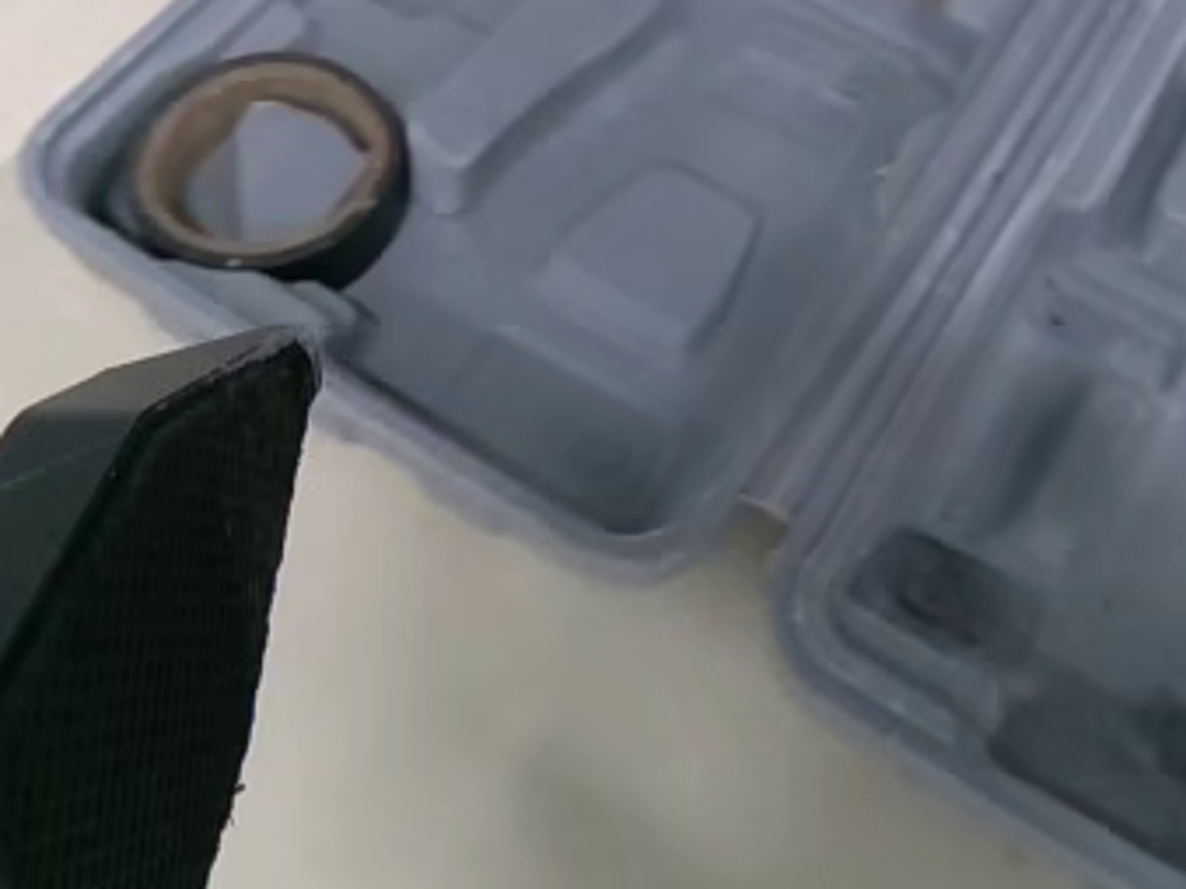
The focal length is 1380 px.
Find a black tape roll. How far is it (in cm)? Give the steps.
Pixel: (337, 250)
Edge pixels: (136, 140), (409, 187)
Apparent size = sqrt((409 - 136)^2 + (187 - 140)^2) = 277 px
True size ≈ 4.3 cm
Distance from the camera = focal length * true size / apparent size = 1380 * 4.3 / 277 = 21.4 cm
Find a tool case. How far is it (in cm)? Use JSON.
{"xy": [876, 180], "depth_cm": 22.1}
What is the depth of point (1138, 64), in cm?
22.8
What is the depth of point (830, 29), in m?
0.241
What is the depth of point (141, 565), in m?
0.070
